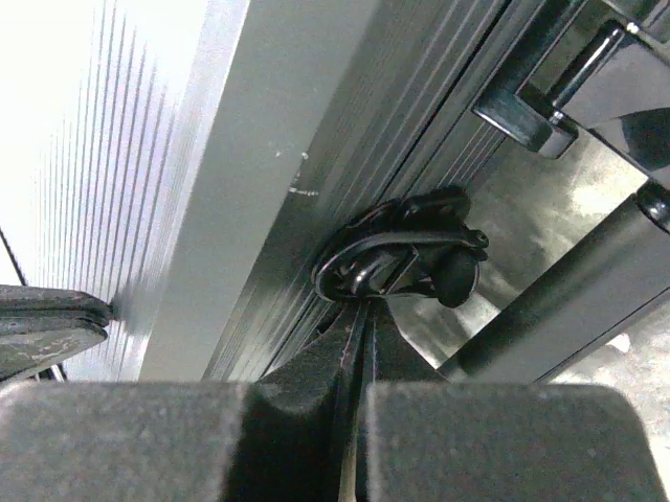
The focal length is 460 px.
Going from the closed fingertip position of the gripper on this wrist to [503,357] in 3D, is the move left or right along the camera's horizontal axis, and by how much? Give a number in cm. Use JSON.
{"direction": "right", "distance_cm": 3.9}

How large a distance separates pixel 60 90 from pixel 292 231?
79 millimetres

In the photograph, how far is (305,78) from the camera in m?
0.065

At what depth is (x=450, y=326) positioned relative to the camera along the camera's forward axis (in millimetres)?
171

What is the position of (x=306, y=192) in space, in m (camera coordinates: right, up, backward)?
(-0.005, 0.010, -0.083)

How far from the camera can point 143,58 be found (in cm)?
8.1

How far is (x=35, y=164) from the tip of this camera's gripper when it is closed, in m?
0.123

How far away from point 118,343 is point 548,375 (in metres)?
0.126

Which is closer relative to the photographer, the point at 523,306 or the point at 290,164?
the point at 290,164

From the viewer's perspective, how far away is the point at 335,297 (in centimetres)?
11.4

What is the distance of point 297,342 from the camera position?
14.7 cm

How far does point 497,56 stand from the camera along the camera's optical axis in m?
0.080

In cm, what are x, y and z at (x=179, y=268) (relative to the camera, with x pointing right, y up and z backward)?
(-3.0, -0.3, -9.2)

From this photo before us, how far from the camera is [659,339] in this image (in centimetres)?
11.8

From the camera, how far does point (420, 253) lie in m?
0.111

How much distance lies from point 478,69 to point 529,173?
2.60 inches

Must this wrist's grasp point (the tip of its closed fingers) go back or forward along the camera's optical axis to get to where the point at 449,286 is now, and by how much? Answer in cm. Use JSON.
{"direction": "back", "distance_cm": 2.9}

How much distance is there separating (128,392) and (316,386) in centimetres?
4.6

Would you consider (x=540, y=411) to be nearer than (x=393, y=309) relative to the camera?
Yes

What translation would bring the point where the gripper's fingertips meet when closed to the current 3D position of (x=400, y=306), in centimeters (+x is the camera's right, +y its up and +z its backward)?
(1.6, -0.5, -3.7)

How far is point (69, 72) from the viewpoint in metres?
0.114

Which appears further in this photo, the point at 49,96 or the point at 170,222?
the point at 49,96

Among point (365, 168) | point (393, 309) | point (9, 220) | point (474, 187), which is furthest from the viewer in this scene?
point (9, 220)

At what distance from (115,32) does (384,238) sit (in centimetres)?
6.5

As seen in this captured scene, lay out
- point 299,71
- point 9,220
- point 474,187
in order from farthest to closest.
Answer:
1. point 9,220
2. point 474,187
3. point 299,71

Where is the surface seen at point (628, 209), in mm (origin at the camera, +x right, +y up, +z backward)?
(68, 10, -99)
